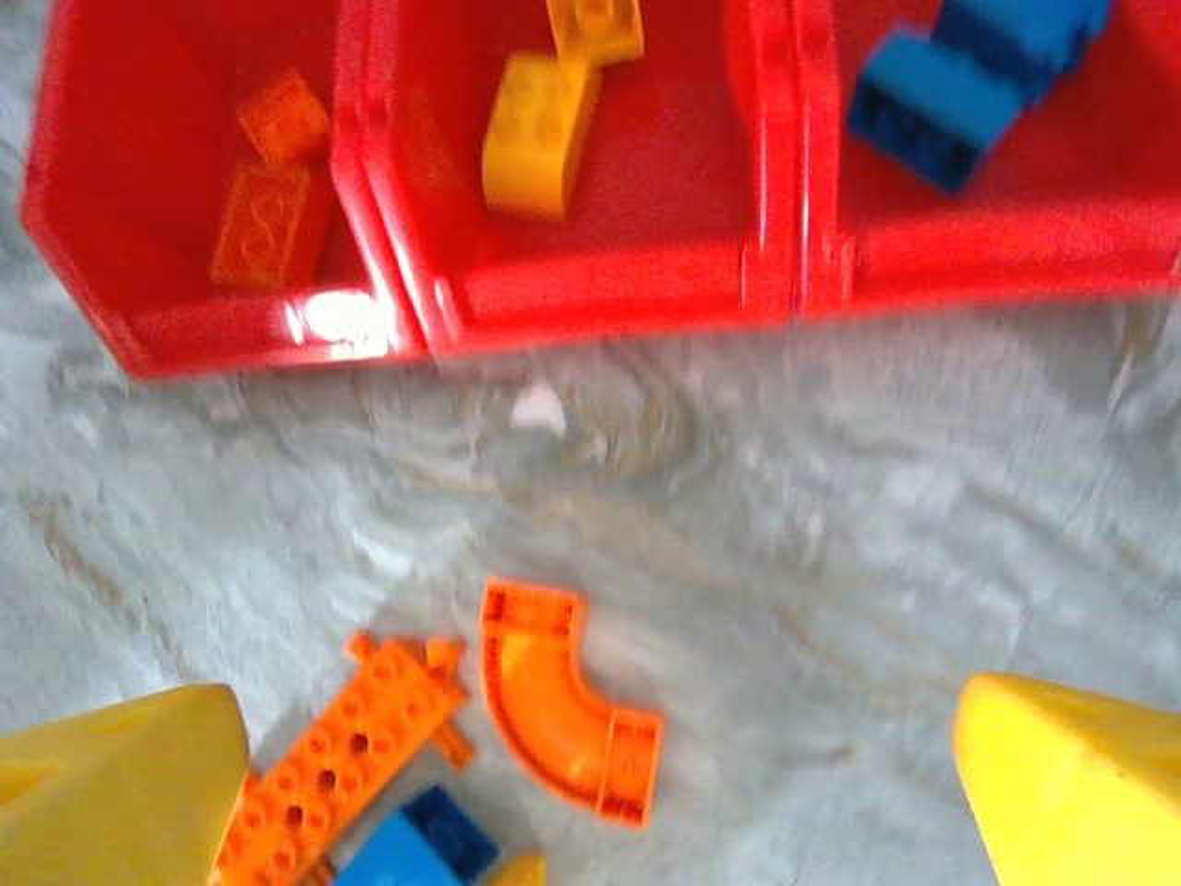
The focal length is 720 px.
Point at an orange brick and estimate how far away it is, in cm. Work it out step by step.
Position in the image: (277, 207)
Edges: (224, 218), (324, 238)
Span in pixels = sqrt((324 - 224)**2 + (238 - 218)**2) = 102 px
Physical span ~ 3.9 cm
Depth = focal length * physical span / span in pixels = 720 * 3.9 / 102 = 27.5 cm
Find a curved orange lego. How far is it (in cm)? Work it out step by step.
Position in the image: (593, 752)
Edges: (487, 590), (646, 821)
Span in pixels = sqrt((646 - 487)**2 + (821 - 590)**2) = 280 px
Physical span ~ 8.5 cm
Depth = focal length * physical span / span in pixels = 720 * 8.5 / 280 = 21.9 cm
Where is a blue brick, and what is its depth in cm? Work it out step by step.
Position in the image: (929, 106)
Edges: (866, 65), (991, 146)
Span in pixels = sqrt((991 - 866)**2 + (146 - 65)**2) = 149 px
Physical span ~ 4.7 cm
Depth = focal length * physical span / span in pixels = 720 * 4.7 / 149 = 22.7 cm
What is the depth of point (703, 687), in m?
0.235
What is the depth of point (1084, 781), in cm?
7.0
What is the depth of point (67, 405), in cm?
30.8
